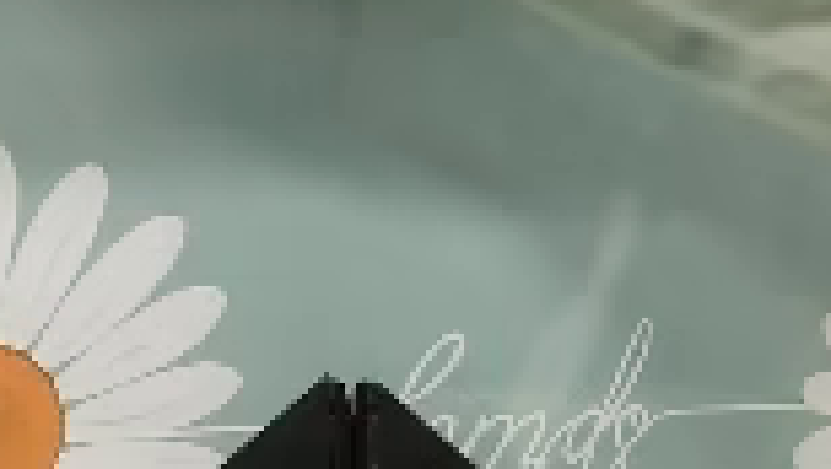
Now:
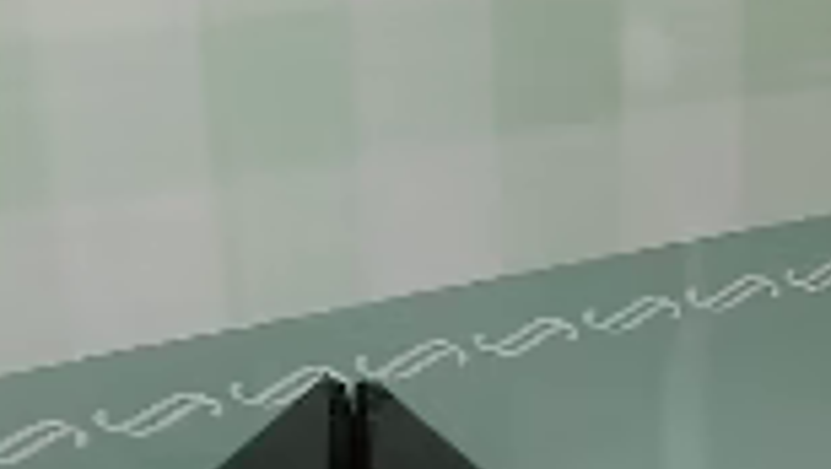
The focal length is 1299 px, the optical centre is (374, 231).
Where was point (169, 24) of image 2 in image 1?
out of view
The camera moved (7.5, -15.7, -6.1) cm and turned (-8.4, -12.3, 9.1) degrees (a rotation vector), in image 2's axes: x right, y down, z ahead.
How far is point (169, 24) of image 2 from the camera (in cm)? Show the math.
Match in image 1: out of view, so can't triangulate
Estimated depth ≈ 30.7 cm
